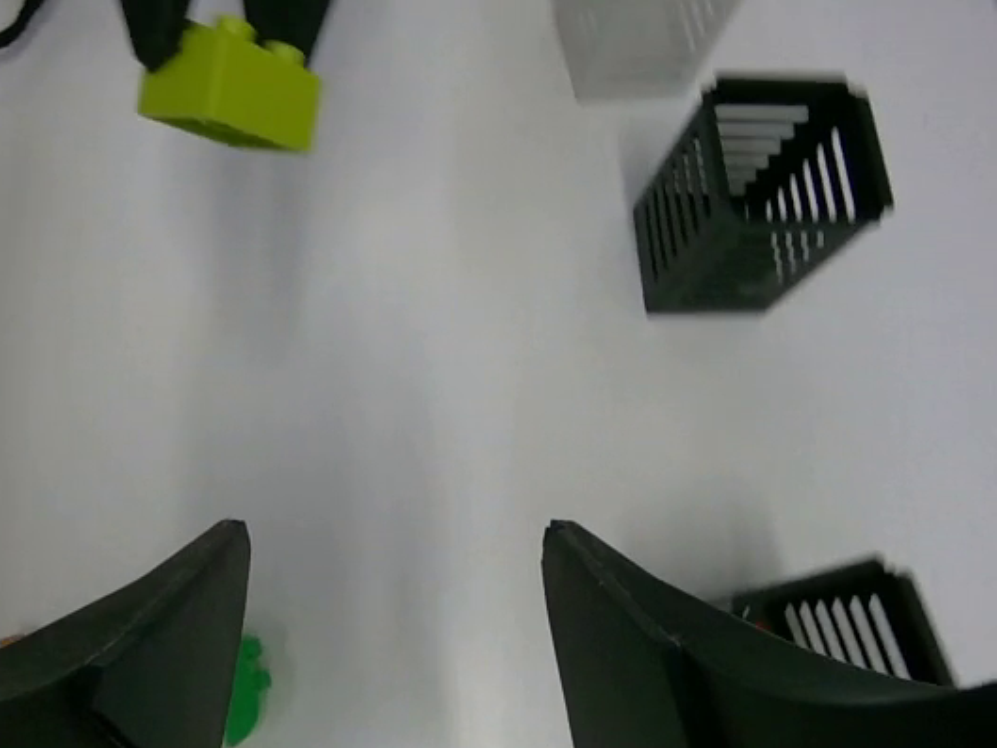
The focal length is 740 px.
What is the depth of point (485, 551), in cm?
39.2
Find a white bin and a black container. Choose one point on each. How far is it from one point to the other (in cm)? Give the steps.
White bin: at (639, 34), depth ≈ 42.2 cm
Black container: at (773, 176), depth ≈ 42.0 cm
Offset across the image ≈ 11.2 cm
Depth offset = 42.2 - 42.0 = 0.2 cm
Total distance = √(offset across the image² + depth offset²) = √(11.2² + 0.2²) = 11.2 cm
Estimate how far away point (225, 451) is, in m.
0.40
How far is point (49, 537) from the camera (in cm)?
37.6
